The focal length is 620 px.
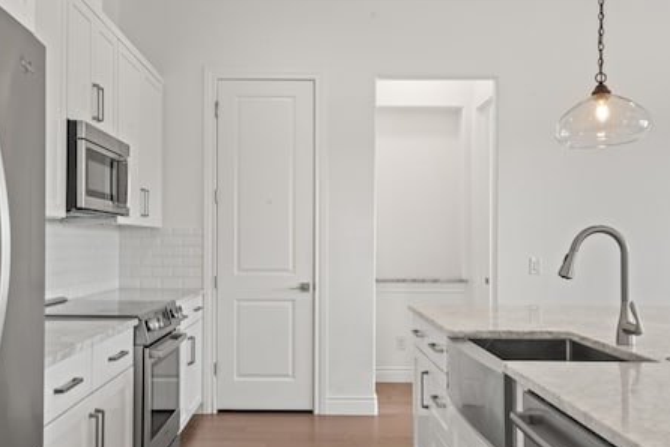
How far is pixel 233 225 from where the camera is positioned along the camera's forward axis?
458 cm

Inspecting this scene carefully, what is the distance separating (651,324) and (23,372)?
7.57ft

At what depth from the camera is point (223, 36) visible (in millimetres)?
4648

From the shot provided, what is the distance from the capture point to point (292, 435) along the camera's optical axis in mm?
3937

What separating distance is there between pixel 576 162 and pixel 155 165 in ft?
10.0

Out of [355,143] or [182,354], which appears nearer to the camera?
[182,354]

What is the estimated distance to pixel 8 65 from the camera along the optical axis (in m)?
1.35

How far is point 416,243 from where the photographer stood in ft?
19.5

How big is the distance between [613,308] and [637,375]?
6.28 feet

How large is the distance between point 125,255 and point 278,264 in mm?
1121

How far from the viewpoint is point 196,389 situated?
4.13m

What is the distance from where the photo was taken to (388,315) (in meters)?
5.74

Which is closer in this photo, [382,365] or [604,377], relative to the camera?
[604,377]

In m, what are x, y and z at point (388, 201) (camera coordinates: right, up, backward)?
(0.50, 0.20, -5.95)

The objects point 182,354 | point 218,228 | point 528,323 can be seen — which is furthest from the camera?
point 218,228

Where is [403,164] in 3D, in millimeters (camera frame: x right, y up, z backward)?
(643, 557, -5984)

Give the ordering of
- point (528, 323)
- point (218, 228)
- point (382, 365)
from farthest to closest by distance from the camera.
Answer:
point (382, 365) > point (218, 228) > point (528, 323)

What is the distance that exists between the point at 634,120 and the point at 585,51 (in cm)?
213

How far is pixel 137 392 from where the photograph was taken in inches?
103

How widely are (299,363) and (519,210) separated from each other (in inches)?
77.8

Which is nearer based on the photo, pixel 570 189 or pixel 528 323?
pixel 528 323

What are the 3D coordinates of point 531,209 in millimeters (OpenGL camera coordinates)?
(1446, 101, -4692)

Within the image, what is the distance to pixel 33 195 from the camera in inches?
59.3
